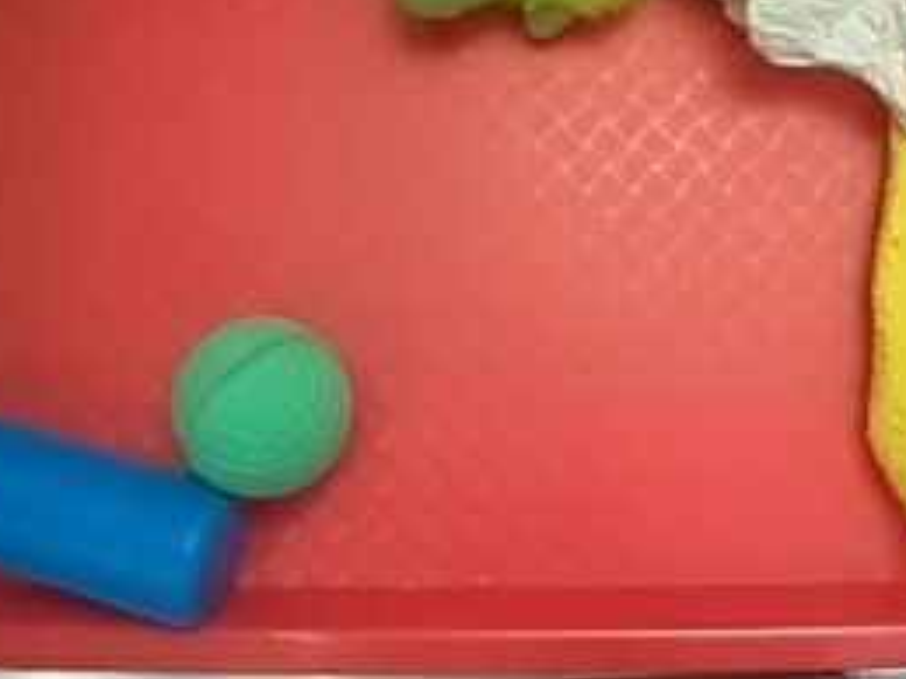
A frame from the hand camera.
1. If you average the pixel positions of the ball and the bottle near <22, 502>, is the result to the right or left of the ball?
Left
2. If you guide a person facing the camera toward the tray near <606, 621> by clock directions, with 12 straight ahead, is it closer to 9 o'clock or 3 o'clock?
9 o'clock
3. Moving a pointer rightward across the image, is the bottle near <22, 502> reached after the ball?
No
